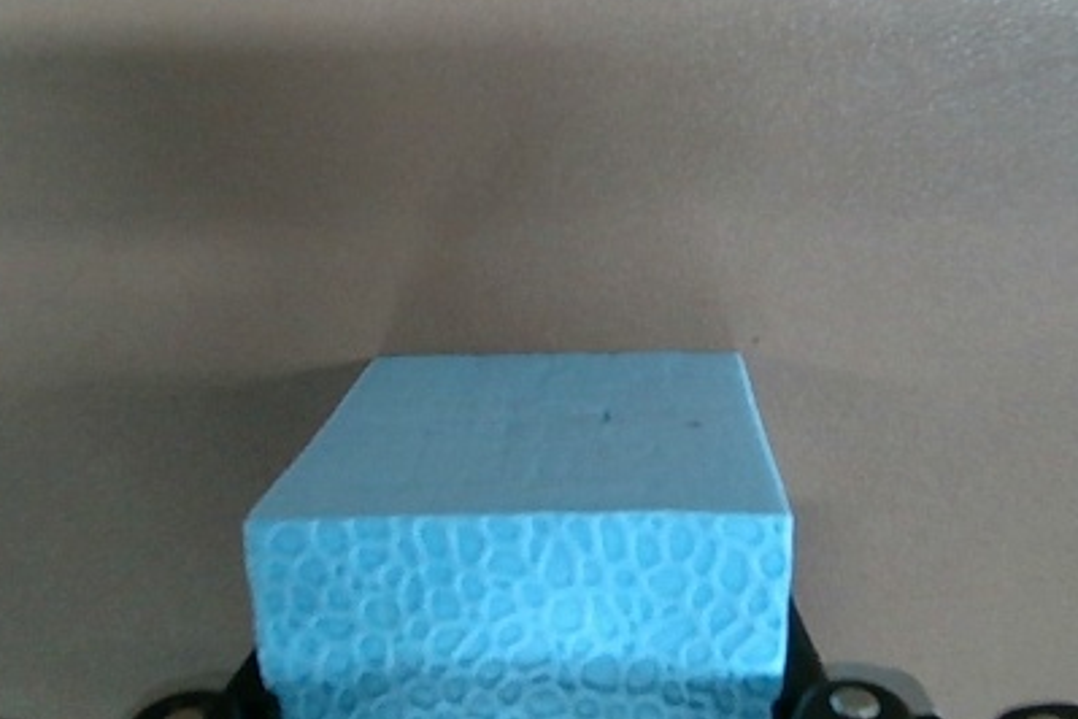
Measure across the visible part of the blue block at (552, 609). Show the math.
True size ~ 5.7 cm
Edges: (255, 612), (785, 608)
Size in pixels = sqrt((785 - 255)**2 + (612 - 608)**2) = 530 px
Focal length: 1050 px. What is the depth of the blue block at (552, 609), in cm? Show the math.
Depth = focal length * true size / size in pixels = 1050 * 5.7 / 530 = 11.3 cm
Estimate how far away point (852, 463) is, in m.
0.17
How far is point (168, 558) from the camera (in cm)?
17.8
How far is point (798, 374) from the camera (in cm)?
16.7
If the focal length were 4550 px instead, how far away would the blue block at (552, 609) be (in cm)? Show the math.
Depth = focal length * true size / size in pixels = 4550 * 5.7 / 530 = 48.9 cm
